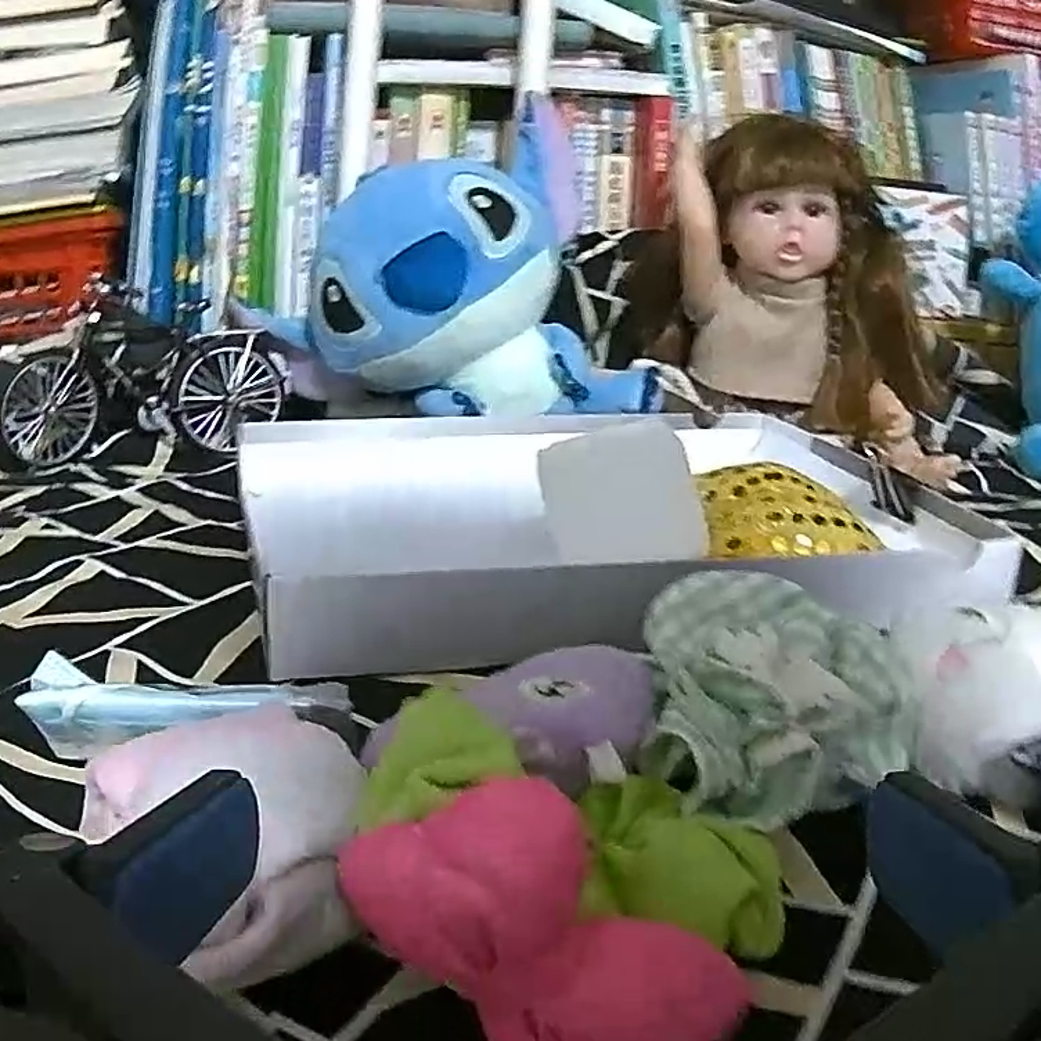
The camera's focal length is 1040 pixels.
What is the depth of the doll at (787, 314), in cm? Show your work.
Physical span ≈ 17.1 cm
Opposite edges: (655, 350), (906, 283)
Span in the image = √((906 − 655)² + (350 − 283)²) = 260 px
Distance from the camera = focal length × physical span ÷ span in the image = 1040 × 17.1 ÷ 260 = 68.4 cm
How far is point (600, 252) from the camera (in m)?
0.68
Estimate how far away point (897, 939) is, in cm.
22.0
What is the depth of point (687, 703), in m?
0.23
